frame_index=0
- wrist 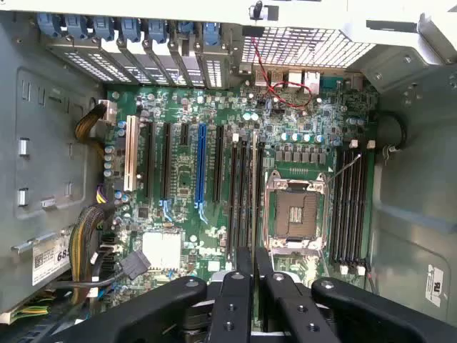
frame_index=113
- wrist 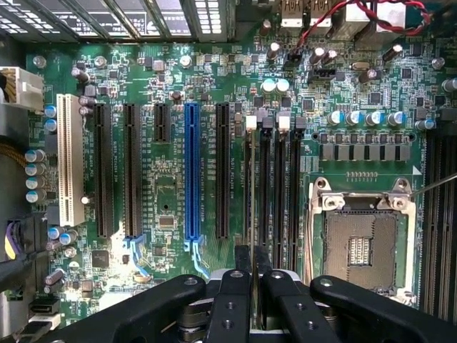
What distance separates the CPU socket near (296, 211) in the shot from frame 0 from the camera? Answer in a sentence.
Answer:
The CPU socket near (296, 211) in the shot from frame 0 lies at roughly 336 millimetres from the camera.
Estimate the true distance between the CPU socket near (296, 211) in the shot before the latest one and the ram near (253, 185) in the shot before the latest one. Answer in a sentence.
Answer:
The CPU socket near (296, 211) in the shot before the latest one and the ram near (253, 185) in the shot before the latest one are 60 millimetres apart.
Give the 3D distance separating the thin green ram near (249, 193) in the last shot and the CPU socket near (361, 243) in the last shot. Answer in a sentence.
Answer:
The real-world distance between the thin green ram near (249, 193) in the last shot and the CPU socket near (361, 243) in the last shot is approximately 85 millimetres.
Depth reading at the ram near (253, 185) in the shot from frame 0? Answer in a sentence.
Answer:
From the lens, the ram near (253, 185) in the shot from frame 0 is about 329 millimetres away.
